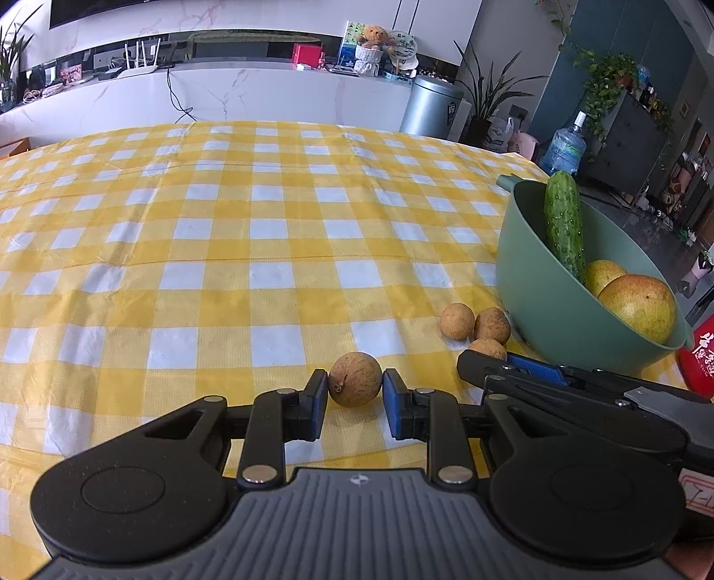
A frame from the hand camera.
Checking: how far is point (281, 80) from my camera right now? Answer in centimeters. 129.5cm
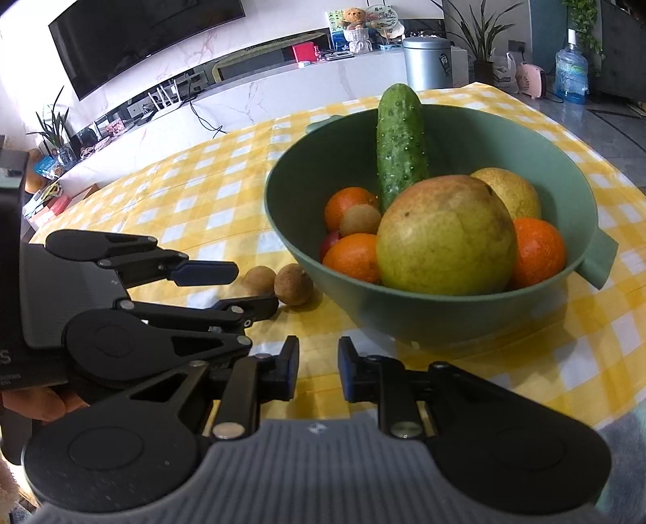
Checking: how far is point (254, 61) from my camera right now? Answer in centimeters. 148.8cm
